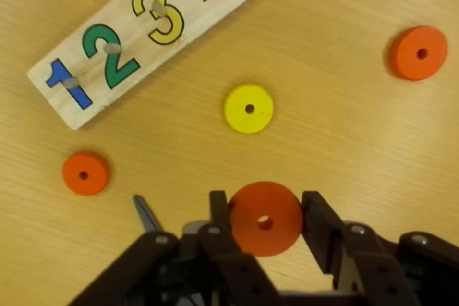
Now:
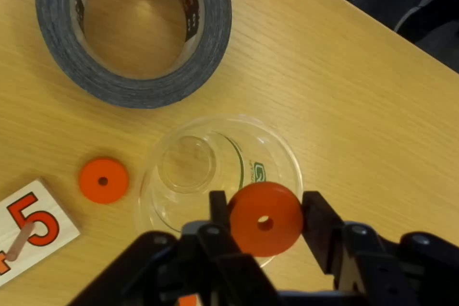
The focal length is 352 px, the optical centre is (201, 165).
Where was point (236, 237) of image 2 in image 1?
moved
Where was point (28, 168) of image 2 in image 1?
out of view
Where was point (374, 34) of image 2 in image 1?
out of view
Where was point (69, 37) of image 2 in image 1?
out of view
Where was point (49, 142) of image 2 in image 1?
out of view
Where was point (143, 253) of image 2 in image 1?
on the gripper
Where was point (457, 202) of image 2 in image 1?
out of view
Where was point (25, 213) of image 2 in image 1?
out of view
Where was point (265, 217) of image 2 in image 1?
moved
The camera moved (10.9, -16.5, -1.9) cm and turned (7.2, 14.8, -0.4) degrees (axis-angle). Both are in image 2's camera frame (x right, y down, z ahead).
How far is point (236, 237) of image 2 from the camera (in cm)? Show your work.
In image 1: it moved, so can't triangulate
Estimated depth ≈ 16.7 cm
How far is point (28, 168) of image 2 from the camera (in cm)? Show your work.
In image 1: out of view, so can't triangulate
Estimated depth ≈ 26.8 cm
